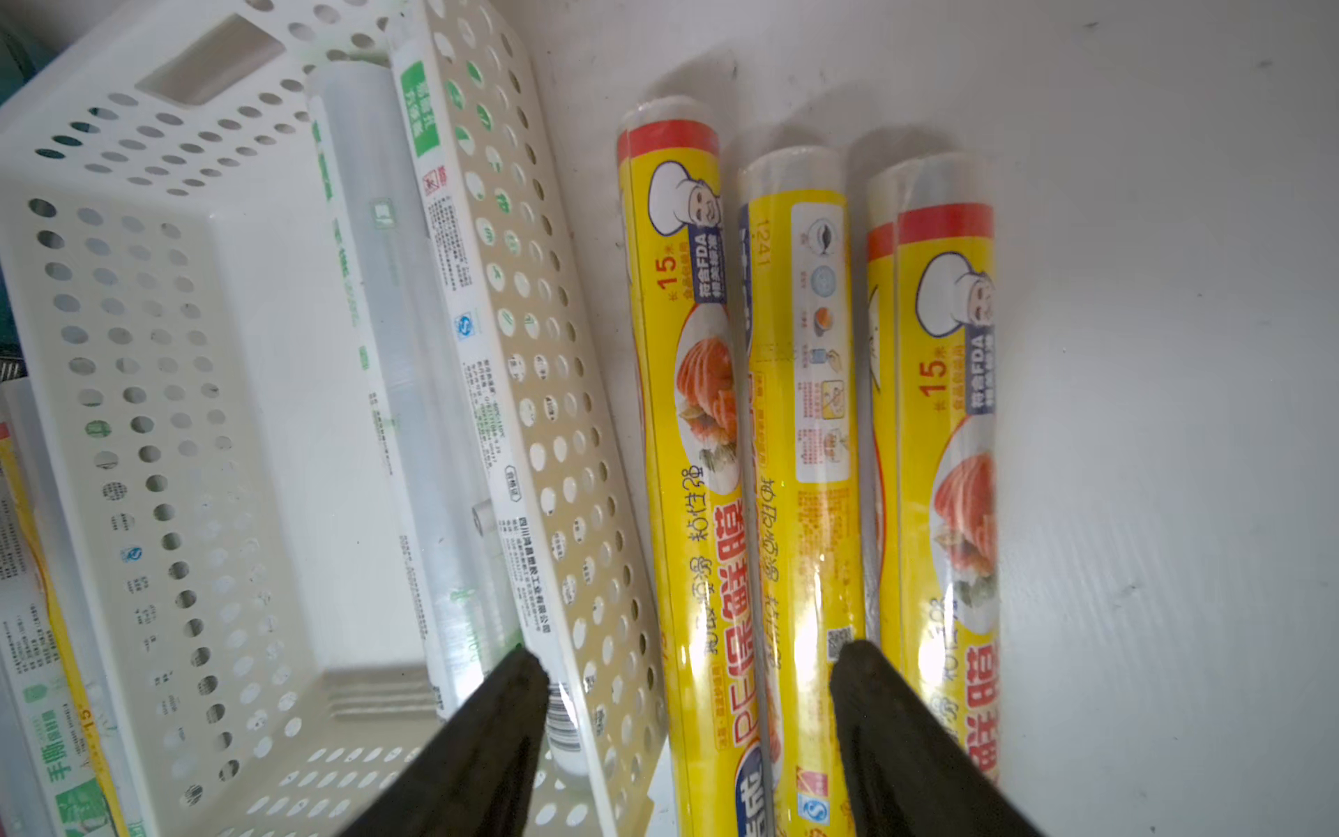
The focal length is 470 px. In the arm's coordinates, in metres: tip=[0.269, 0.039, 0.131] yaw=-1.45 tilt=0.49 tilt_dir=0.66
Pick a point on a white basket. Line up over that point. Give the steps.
White basket: at (183, 312)
Where the gripper would land: (739, 533)
Error right in the picture ≈ -0.325 m
Error up in the picture ≈ 0.096 m
Picture right, in the arm's axes = (cos(yaw), sin(yaw)) = (cos(-1.45), sin(-1.45)) = (0.121, -0.993)
Picture up, in the arm's axes = (-sin(yaw), cos(yaw)) = (0.993, 0.121)
Move = error right × picture right + error up × picture up = -0.325 × (0.121, -0.993) + 0.096 × (0.993, 0.121) = (0.056, 0.334) m
New position = tip + move = (0.269, 0.039) + (0.056, 0.334) = (0.325, 0.373) m
Distance to move = √(0.056² + 0.334²) = 0.339 m
Lined up already (within 0.02 m)? 0.339 ≥ 0.02, so no
